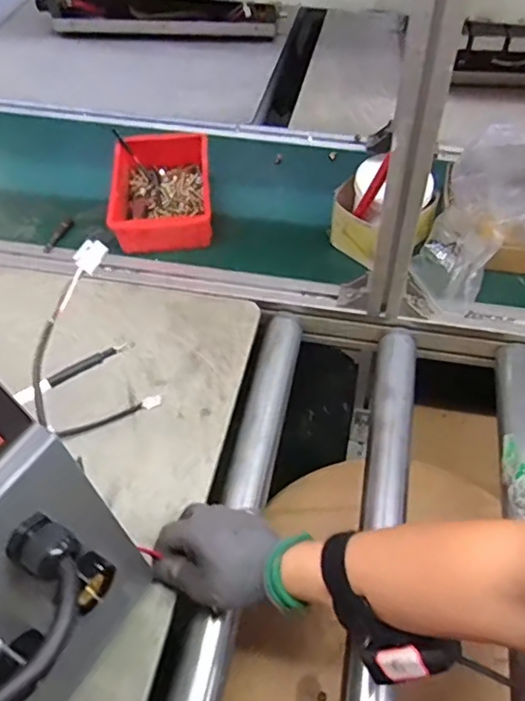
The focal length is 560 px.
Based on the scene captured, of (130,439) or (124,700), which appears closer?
(124,700)

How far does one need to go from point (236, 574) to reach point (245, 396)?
0.801ft

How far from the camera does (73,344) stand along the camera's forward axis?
68.0 centimetres

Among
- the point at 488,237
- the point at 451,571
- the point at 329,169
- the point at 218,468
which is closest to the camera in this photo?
the point at 451,571

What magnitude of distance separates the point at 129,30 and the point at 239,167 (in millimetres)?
494

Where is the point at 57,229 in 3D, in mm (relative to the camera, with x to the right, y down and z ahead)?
(-281, -168, 798)

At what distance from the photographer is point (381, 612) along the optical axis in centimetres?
38.1

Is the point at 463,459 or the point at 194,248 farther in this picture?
the point at 463,459

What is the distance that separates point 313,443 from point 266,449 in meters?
0.794

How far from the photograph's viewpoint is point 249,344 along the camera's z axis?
27.10 inches

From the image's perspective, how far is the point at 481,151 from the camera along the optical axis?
2.421 ft

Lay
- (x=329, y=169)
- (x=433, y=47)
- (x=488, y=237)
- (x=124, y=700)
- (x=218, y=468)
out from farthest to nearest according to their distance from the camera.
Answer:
1. (x=329, y=169)
2. (x=488, y=237)
3. (x=218, y=468)
4. (x=124, y=700)
5. (x=433, y=47)

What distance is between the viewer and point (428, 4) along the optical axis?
1.313ft

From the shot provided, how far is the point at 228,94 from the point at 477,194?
1.824ft

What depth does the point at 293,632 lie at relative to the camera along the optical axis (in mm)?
611

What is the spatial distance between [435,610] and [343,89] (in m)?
0.925

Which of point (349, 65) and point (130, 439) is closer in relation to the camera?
point (130, 439)

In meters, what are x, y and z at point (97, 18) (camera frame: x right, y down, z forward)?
(-0.324, -0.655, 1.123)

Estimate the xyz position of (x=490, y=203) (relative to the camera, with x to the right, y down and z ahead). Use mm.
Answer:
(301, -194, 714)

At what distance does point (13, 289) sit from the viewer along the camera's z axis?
0.741m

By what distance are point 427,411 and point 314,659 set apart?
0.496 m

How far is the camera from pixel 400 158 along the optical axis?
1.648 ft

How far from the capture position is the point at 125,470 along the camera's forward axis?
59.8 centimetres
